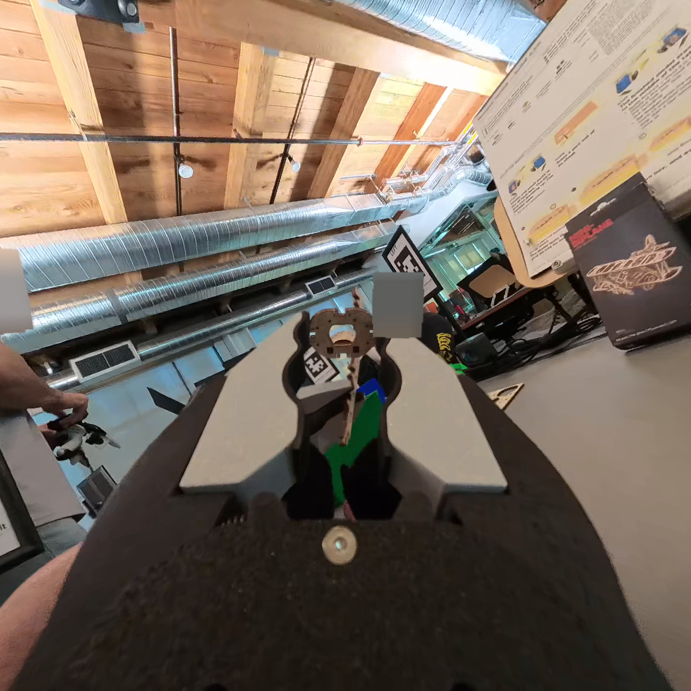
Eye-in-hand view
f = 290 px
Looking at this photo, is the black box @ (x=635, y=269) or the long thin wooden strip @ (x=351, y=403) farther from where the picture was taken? the black box
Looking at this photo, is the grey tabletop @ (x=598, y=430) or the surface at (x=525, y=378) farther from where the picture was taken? the surface at (x=525, y=378)
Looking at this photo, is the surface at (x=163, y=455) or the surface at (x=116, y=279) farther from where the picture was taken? the surface at (x=116, y=279)
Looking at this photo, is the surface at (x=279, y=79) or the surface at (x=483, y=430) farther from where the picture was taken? the surface at (x=279, y=79)
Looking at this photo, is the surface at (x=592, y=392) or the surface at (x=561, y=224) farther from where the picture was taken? the surface at (x=561, y=224)
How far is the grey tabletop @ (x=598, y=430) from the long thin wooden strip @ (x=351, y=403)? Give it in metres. approx. 0.244 m
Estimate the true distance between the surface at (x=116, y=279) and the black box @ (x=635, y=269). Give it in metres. approx. 4.485 m
